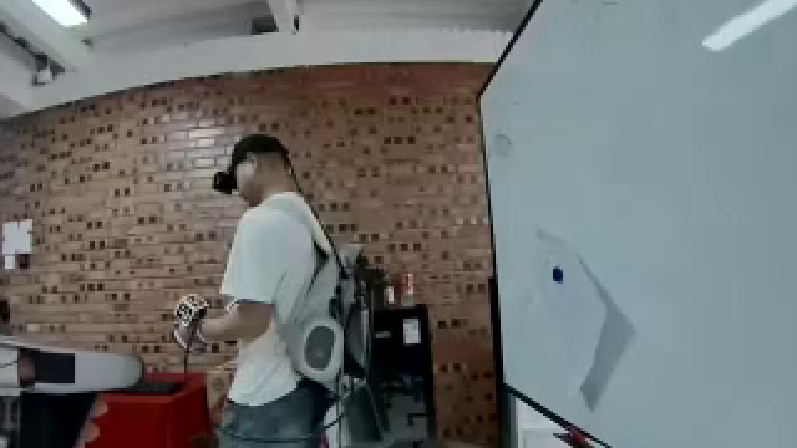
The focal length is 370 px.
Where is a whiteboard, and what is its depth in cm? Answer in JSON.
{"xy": [708, 235], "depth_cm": 37.6}
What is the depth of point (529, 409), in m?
1.504
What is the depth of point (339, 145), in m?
1.799
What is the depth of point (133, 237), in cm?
162.8
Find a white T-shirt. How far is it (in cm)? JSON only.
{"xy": [272, 262], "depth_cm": 94.2}
